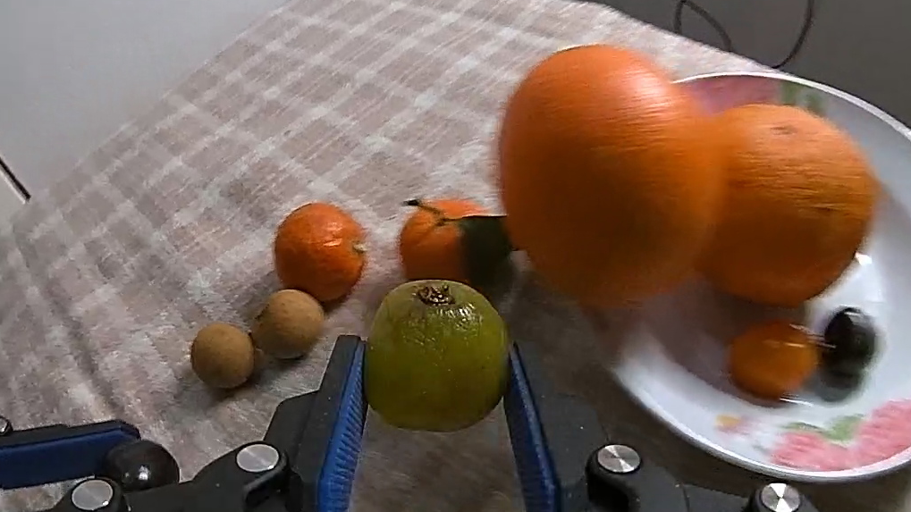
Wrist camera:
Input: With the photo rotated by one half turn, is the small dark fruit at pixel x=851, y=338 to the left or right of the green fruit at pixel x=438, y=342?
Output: Left
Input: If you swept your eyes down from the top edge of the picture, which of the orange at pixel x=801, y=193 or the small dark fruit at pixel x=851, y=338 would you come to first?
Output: The orange
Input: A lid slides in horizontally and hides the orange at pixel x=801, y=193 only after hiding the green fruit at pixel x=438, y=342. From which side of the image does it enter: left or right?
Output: Left
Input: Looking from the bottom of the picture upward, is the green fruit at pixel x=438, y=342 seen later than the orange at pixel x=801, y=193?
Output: No
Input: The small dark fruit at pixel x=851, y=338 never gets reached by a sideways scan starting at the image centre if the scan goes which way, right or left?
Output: Left
